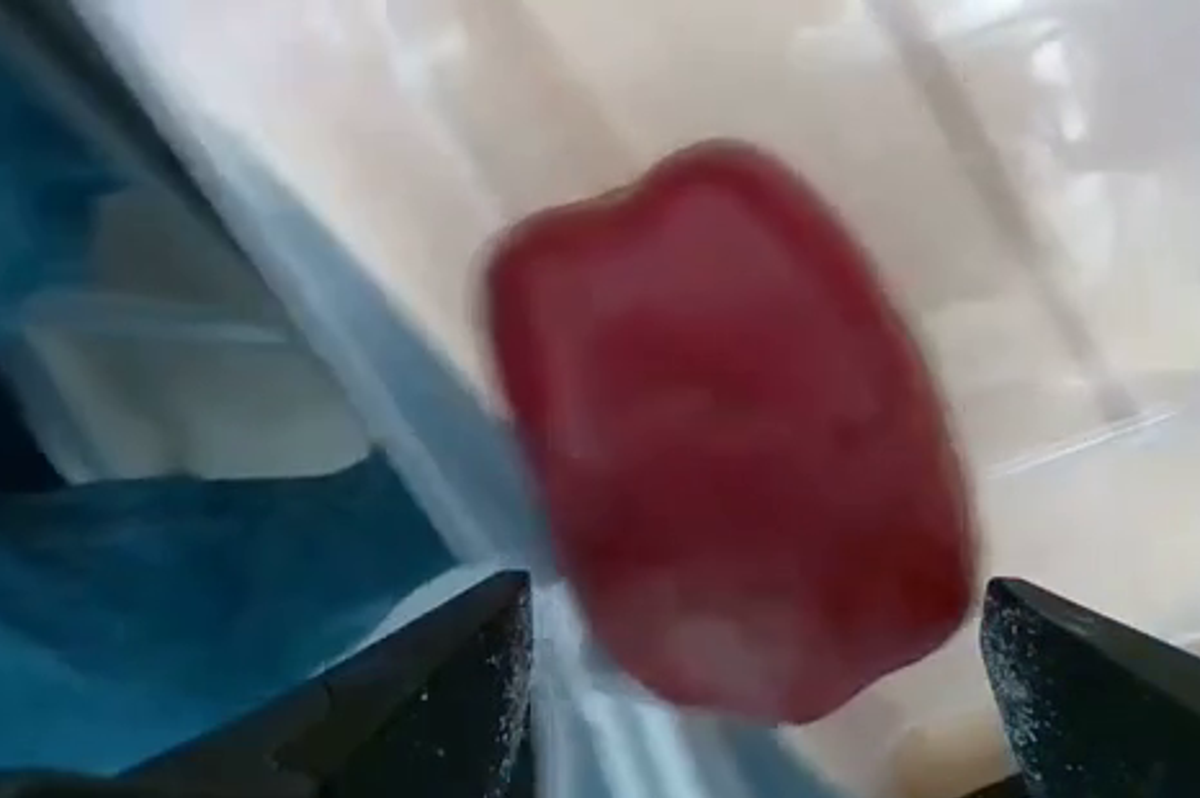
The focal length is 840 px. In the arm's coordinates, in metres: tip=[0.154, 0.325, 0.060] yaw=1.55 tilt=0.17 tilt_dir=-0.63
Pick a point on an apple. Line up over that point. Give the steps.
Apple: at (727, 423)
Where the gripper would land: (766, 609)
Gap right in the picture ≈ -0.006 m
Gap up in the picture ≈ 0.025 m
Picture right, in the arm's axes = (cos(yaw), sin(yaw)) = (cos(1.55), sin(1.55)) = (0.021, 1.000)
Picture up, in the arm's axes = (-sin(yaw), cos(yaw)) = (-1.000, 0.021)
Move = gap right × picture right + gap up × picture up = -0.006 × (0.021, 1.000) + 0.025 × (-1.000, 0.021) = (-0.025, -0.005) m
New position = tip + move = (0.154, 0.325) + (-0.025, -0.005) = (0.129, 0.320) m
Distance to move = √((-0.025)² + (-0.005)²) = 0.025 m
Lined up before the move (within 0.02 m)? 0.025 ≥ 0.02, so no
